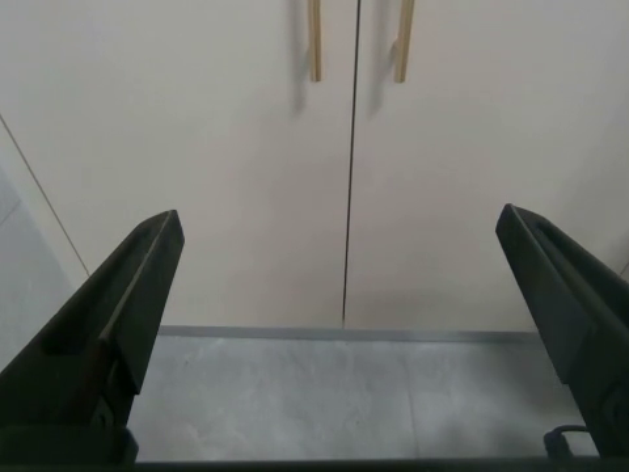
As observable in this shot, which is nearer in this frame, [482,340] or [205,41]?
[205,41]

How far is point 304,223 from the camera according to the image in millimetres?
556

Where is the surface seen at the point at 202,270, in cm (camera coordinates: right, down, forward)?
(-16.1, 4.9, 61.7)

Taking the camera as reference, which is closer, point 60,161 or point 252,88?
point 252,88

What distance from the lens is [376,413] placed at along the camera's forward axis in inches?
28.51

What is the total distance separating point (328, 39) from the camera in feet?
1.31

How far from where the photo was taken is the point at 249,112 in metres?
0.45

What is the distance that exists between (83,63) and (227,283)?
1.109ft

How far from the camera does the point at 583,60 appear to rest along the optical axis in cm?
41.2

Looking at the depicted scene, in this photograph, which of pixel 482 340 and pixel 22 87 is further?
pixel 482 340

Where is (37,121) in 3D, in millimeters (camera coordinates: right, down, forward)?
(-295, -122, 457)

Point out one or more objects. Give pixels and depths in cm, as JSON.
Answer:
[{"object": "double cabinet doors", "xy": [351, 157], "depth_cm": 49.1}]

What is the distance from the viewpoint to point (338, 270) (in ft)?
2.02

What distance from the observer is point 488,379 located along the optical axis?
0.77 metres

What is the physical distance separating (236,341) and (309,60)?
57.4 cm

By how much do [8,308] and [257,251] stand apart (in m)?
0.32

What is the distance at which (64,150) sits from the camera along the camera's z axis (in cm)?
48.1

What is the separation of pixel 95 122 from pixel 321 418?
55.5cm
